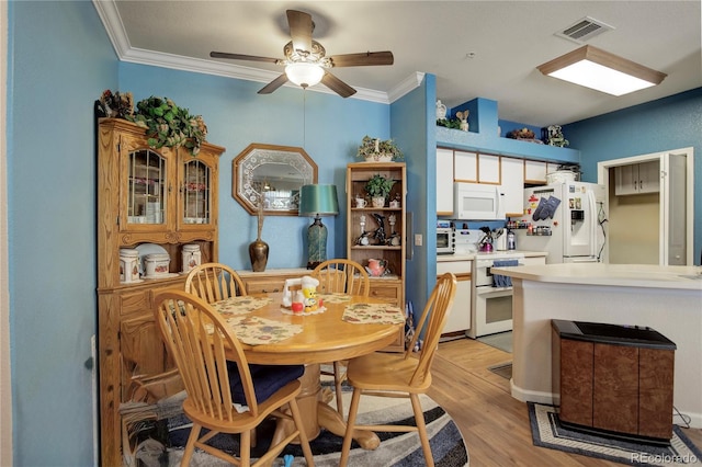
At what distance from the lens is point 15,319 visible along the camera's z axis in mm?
1094

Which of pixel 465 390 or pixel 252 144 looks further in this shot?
pixel 252 144

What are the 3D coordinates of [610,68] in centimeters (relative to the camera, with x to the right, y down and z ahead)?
(221, -140, 289)

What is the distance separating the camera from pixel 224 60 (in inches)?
116

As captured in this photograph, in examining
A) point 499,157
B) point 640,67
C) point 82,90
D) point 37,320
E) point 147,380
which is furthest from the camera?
point 499,157

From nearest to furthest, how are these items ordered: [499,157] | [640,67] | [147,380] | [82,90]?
[82,90] → [147,380] → [640,67] → [499,157]

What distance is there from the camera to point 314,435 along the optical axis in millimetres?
1851

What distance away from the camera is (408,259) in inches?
138

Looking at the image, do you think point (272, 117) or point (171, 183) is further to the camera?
point (272, 117)

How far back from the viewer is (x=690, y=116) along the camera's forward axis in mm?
3621

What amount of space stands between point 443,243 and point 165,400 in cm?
288

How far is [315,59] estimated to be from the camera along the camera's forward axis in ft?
7.22

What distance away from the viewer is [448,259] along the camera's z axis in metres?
3.46

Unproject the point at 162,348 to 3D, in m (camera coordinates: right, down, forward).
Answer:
(-1.29, 0.78, 2.33)

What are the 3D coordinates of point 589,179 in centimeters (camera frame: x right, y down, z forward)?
(318, -72, 454)

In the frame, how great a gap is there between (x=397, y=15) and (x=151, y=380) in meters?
2.93

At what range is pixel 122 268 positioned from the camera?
217 centimetres

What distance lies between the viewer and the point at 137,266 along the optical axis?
87.9 inches

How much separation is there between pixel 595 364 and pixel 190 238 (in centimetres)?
277

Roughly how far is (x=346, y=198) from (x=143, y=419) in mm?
2407

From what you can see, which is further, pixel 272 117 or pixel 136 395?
pixel 272 117

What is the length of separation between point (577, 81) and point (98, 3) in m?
3.81

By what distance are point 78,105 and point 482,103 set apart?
11.9 ft
